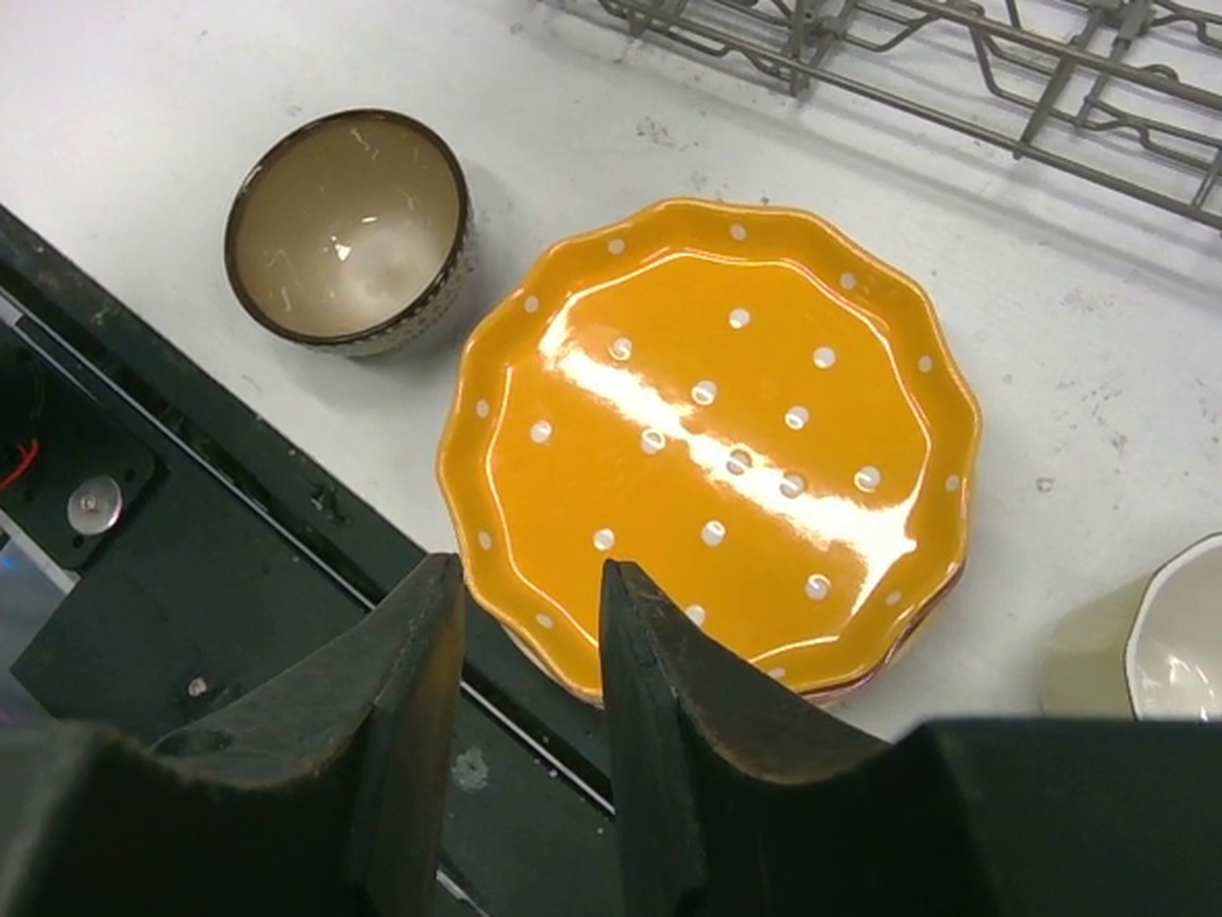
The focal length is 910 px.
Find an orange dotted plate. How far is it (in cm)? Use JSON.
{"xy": [715, 416], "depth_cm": 34.6}
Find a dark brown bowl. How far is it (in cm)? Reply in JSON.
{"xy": [348, 219], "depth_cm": 43.6}
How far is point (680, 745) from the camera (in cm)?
7.5
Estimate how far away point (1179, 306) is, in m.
0.367
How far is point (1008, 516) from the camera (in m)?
0.360
